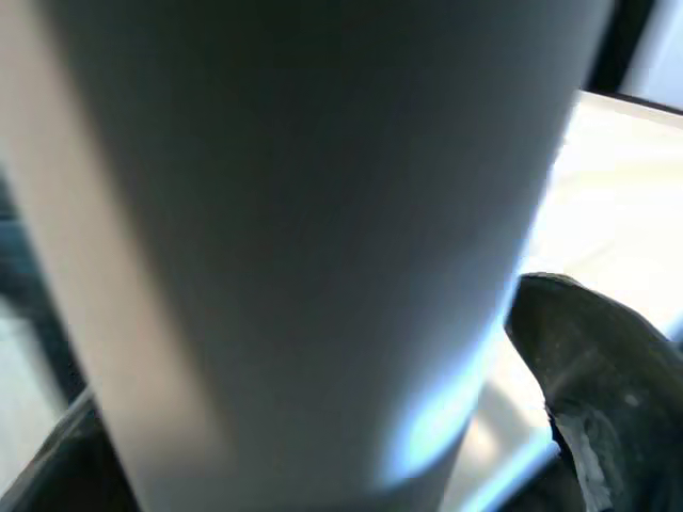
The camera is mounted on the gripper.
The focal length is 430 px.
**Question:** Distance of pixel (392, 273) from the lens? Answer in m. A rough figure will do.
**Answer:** around 0.06 m

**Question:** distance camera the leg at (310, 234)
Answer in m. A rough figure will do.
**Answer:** around 0.05 m

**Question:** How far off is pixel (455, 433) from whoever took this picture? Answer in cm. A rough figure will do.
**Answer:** around 7 cm

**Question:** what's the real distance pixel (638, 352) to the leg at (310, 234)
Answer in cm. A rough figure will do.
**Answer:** around 5 cm

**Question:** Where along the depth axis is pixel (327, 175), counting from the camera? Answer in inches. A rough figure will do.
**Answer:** around 2 in

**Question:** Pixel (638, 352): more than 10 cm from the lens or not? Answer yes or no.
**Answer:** no

